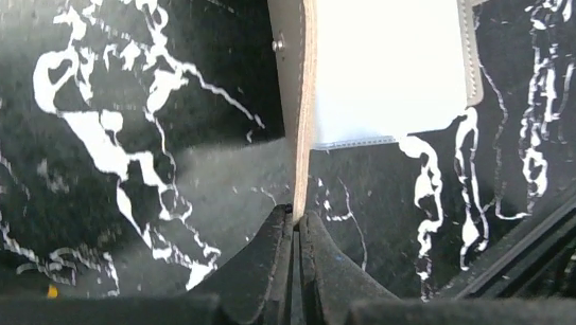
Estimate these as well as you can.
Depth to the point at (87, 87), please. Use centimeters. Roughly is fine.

17

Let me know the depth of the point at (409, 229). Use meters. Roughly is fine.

0.27

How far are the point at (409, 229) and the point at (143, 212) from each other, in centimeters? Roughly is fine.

16

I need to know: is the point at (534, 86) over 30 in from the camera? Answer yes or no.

no

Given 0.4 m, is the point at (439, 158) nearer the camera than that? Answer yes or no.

yes

